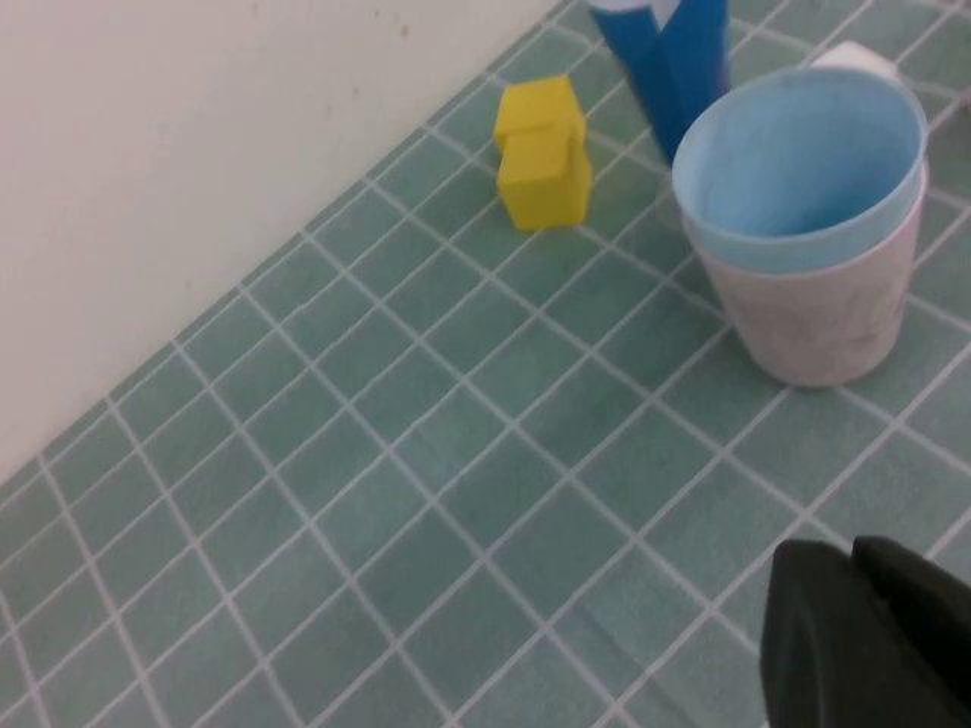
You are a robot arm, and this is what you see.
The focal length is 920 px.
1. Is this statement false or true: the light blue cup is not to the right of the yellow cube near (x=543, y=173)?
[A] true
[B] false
[B]
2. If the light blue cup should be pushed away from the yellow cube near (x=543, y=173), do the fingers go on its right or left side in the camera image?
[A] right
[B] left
[B]
